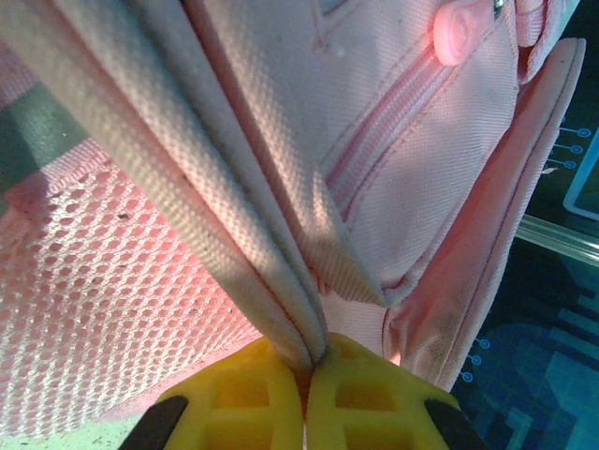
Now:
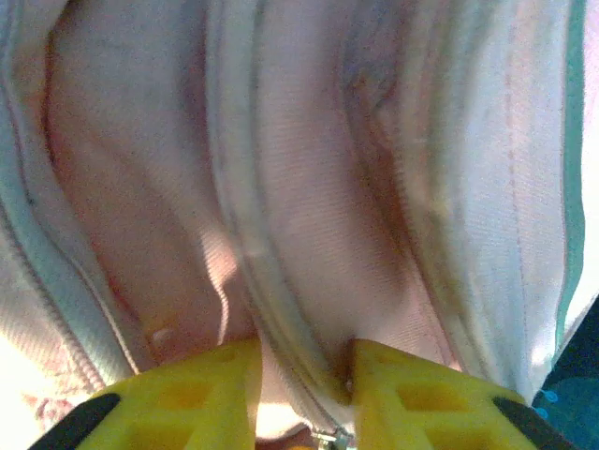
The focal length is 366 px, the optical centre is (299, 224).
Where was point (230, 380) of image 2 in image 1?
on the gripper
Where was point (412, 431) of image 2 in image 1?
on the gripper
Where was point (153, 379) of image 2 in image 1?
on the gripper
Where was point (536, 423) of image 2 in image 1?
on the gripper
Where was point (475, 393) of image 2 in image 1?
on the gripper
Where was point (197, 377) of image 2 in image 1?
on the gripper
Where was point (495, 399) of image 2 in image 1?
on the gripper
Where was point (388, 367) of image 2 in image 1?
on the gripper
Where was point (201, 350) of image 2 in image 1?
on the gripper
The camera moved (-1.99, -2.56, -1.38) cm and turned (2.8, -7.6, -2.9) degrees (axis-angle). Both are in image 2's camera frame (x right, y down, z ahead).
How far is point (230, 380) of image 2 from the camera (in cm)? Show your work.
In image 1: it moves with the camera, so can't triangulate
Depth by eye ~ 6.9 cm
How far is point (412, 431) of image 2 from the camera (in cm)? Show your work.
In image 1: it moves with the camera, so can't triangulate
Depth by eye ~ 5.4 cm
